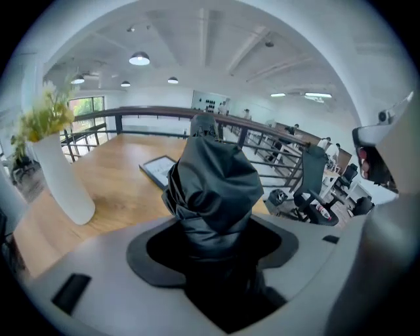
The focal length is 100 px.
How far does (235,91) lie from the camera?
5.34m

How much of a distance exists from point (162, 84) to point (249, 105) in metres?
5.88

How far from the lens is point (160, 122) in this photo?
6012 mm

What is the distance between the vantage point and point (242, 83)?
16.347ft

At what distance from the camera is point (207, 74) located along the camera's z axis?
4650 millimetres

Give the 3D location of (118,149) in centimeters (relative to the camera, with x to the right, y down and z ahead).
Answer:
(-59.0, -10.9, 50.4)

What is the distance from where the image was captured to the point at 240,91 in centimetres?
531.9

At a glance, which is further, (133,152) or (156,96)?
(156,96)

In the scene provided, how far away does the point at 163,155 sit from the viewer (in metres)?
0.51

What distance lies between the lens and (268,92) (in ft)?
16.97

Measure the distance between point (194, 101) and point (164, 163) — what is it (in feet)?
24.48

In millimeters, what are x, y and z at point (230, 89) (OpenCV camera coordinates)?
(1260, -4873, 5317)

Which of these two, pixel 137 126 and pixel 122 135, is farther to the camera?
pixel 137 126

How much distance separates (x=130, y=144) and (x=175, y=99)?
22.008 ft

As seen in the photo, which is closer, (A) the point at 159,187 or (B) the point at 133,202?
(B) the point at 133,202

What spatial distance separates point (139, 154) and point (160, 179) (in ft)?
0.91

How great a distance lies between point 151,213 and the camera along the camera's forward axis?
0.838 ft
